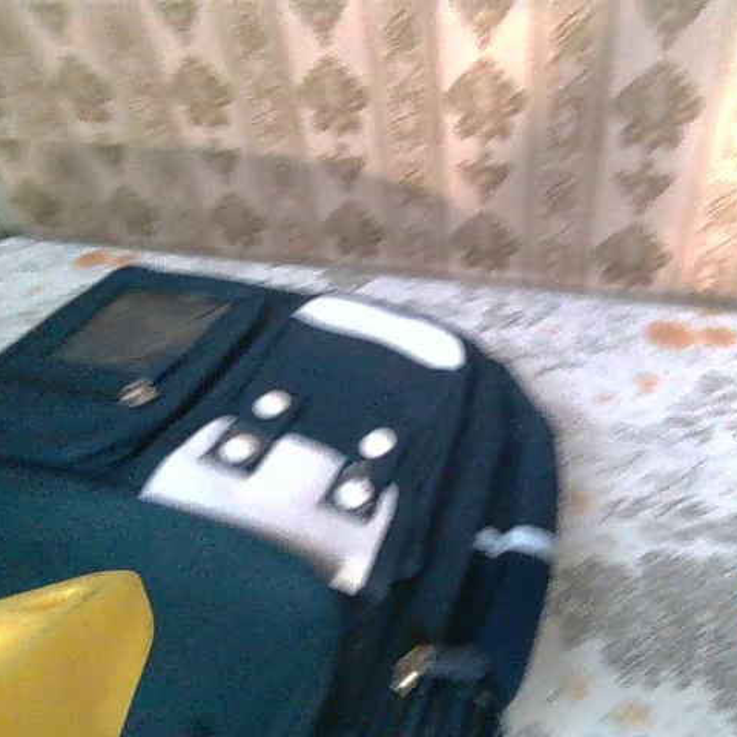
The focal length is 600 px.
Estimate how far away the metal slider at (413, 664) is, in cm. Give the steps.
Real size ≈ 2.4 cm
Edge pixels: (394, 689), (430, 645)
Apparent size = √((430 - 394)² + (689 - 645)²) = 57 px
Distance from the camera = focal length × real size / apparent size = 600 × 2.4 / 57 = 25.3 cm
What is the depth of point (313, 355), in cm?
35.0
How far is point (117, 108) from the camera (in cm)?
61.6
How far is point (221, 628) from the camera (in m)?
0.218
